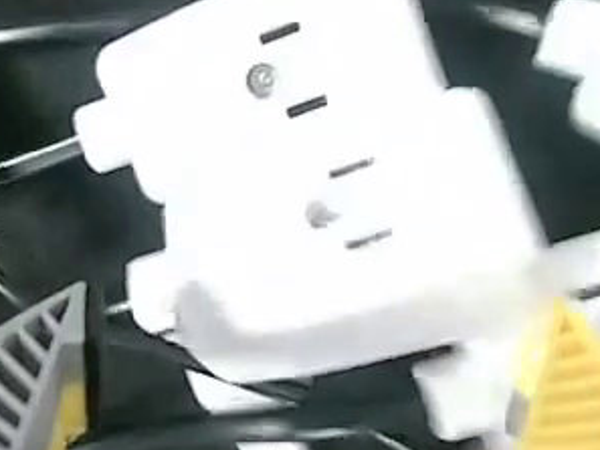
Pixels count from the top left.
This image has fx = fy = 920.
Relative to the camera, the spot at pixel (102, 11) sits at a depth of 16 cm.
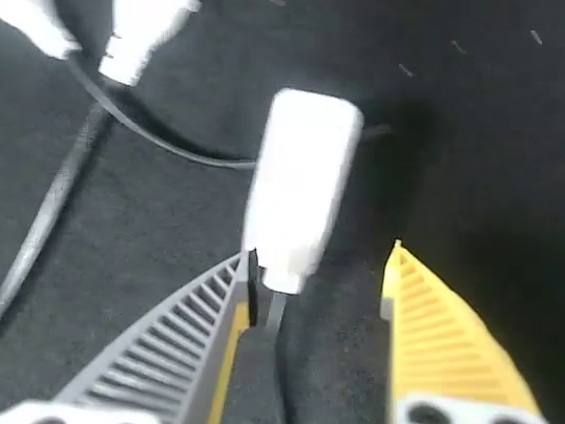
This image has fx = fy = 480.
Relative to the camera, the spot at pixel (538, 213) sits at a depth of 15 cm.
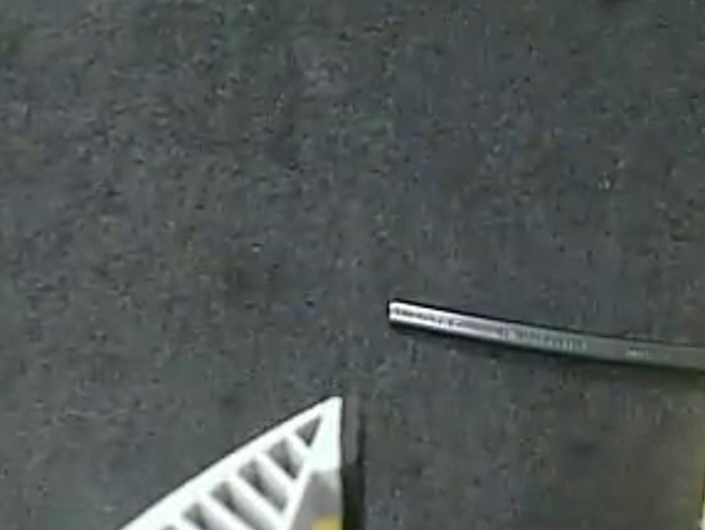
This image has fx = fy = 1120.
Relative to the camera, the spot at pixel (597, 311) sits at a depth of 22 cm.
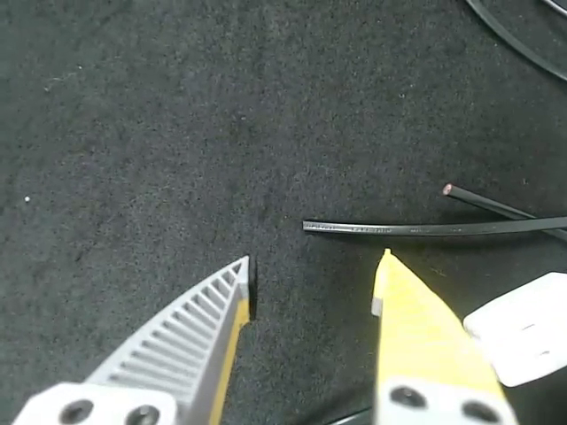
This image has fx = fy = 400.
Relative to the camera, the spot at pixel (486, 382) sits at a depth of 8 cm.
